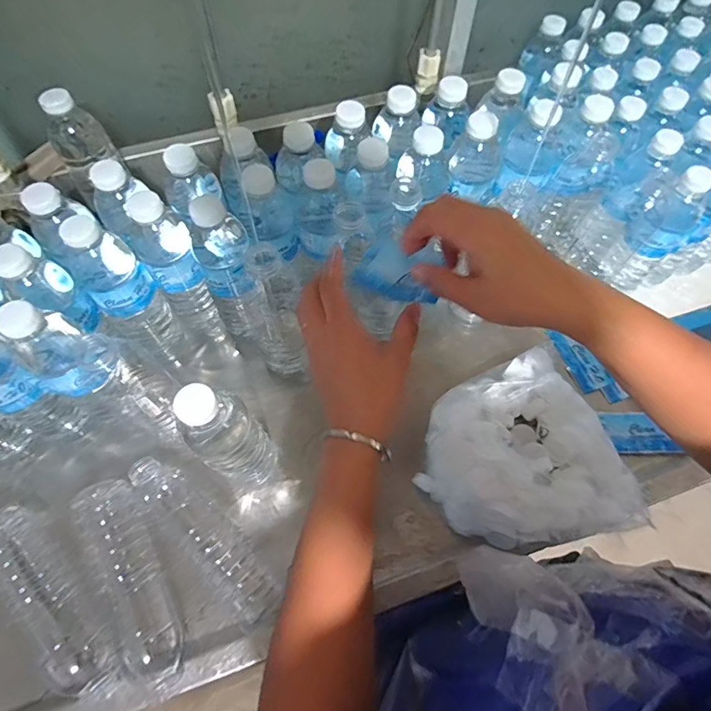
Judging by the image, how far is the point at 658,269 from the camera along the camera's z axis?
2.199 ft

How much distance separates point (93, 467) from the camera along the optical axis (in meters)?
0.53

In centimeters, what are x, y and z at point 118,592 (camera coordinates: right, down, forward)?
(-23.2, 23.2, 44.8)

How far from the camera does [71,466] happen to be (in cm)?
52.8

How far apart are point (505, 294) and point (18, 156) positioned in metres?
0.69

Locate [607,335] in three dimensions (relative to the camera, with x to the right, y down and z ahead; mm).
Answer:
(167, -13, 304)

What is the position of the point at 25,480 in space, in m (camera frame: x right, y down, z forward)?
(-0.375, 0.142, 0.520)

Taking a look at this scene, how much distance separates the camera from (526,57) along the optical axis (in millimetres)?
705

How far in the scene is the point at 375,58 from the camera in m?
0.69

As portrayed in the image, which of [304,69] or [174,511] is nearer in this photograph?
[174,511]

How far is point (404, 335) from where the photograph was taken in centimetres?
35.6

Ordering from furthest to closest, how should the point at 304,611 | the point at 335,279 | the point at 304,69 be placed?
the point at 304,69 > the point at 335,279 > the point at 304,611

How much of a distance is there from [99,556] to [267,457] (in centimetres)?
18.8

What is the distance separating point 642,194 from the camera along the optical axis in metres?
0.56

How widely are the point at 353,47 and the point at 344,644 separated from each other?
73.5cm

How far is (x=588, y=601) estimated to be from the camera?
0.948 ft

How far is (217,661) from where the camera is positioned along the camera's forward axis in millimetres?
448

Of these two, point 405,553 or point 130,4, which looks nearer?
point 405,553

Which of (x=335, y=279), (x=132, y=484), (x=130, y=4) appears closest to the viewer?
(x=335, y=279)

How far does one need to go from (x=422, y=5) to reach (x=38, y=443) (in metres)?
0.76

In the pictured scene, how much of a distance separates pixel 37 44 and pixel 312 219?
426 mm

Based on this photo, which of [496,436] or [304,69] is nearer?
[496,436]

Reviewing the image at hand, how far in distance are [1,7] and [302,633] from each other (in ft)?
2.46
